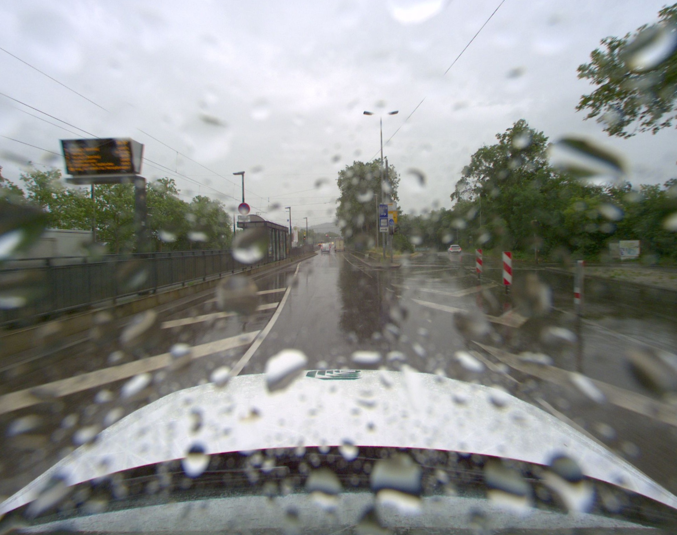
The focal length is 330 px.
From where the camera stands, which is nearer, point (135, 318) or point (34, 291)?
point (34, 291)

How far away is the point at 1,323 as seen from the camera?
426cm

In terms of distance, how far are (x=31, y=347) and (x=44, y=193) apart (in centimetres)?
3783

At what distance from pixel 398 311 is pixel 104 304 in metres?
37.4

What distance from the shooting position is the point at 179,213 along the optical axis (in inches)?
2174

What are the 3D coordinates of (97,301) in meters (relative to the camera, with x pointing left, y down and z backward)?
(4.41, 0.61, -6.01)

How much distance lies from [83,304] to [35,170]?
134 feet

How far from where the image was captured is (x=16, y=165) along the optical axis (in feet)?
104

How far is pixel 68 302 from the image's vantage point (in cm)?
531

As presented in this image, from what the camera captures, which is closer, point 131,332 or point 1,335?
point 1,335

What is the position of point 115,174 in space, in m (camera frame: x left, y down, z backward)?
(5.17, -2.14, -7.42)

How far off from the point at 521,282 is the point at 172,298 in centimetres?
984

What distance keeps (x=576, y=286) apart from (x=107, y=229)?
166ft

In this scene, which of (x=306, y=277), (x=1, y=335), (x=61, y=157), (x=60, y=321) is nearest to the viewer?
(x=1, y=335)

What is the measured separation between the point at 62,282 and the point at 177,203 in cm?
5549

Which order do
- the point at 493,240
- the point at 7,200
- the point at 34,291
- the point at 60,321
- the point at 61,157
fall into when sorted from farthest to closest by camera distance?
the point at 493,240 > the point at 7,200 > the point at 61,157 > the point at 60,321 > the point at 34,291

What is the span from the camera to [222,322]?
667 centimetres

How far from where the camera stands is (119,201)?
42.0 m

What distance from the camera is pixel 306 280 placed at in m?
56.9

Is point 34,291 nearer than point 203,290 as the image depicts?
Yes

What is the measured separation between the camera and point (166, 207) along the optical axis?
4989 cm

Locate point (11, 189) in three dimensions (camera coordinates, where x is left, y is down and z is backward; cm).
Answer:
(3051, -721, -2959)

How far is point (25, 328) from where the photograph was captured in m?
4.59
